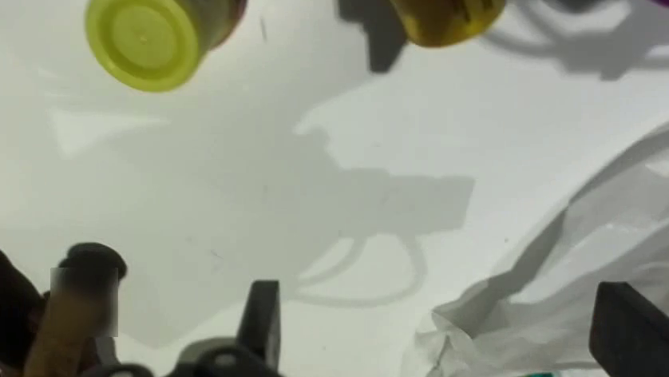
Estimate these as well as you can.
Camera distance of the surface at (x=493, y=203)? Tell me briefly. Answer: 0.302 m, roughly.
Please tell me the depth of the surface at (x=451, y=68) as seen from the camera. Tell me briefly. Answer: Roughly 0.260 m from the viewpoint.
I'm wondering how far the surface at (x=433, y=317) is from the surface at (x=619, y=5). Tell me briefly. Answer: Roughly 0.195 m in a straight line.
How much distance separates the camera from the surface at (x=619, y=5)? Tell me briefly. Answer: 0.243 m or so.
Is the surface at (x=572, y=327) at a shallower depth than the surface at (x=81, y=362)? (Y/N) Answer: Y
The surface at (x=378, y=371) closer than 0.7 m to the lens? (Y/N) Answer: Y
How far away does the surface at (x=433, y=317) sit from the point where this was shot? Answer in a sentence. Answer: It's 0.352 m away.
